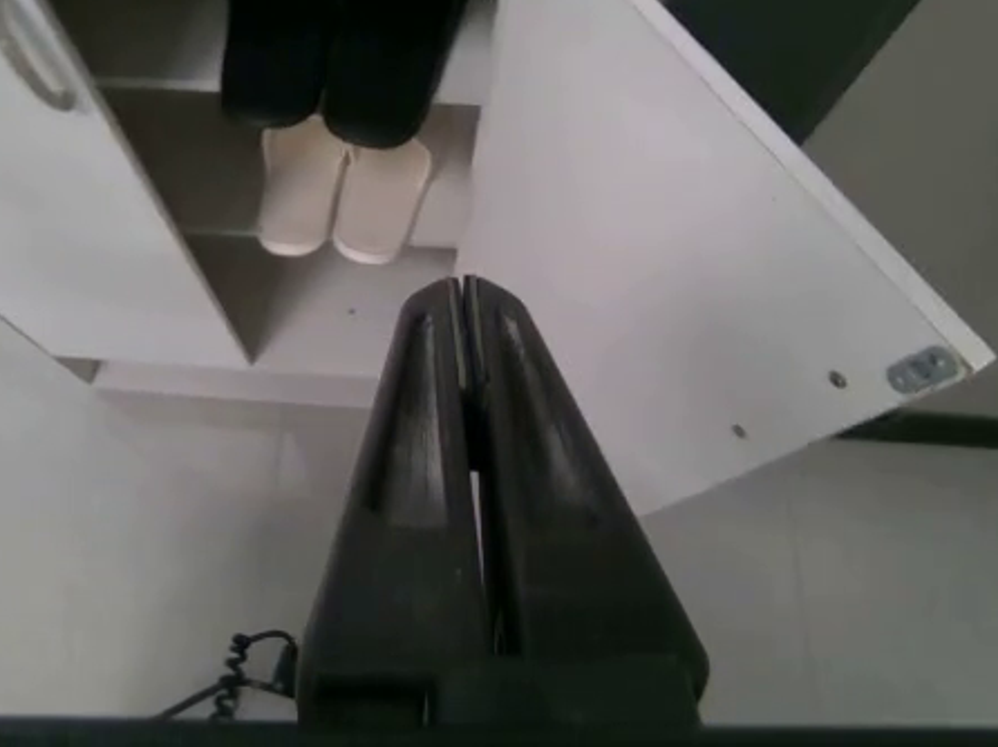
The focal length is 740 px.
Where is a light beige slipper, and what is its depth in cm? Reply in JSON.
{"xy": [385, 175], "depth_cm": 79.0}
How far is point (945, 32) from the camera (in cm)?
38.1
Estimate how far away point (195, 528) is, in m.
1.07
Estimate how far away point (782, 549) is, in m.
1.04
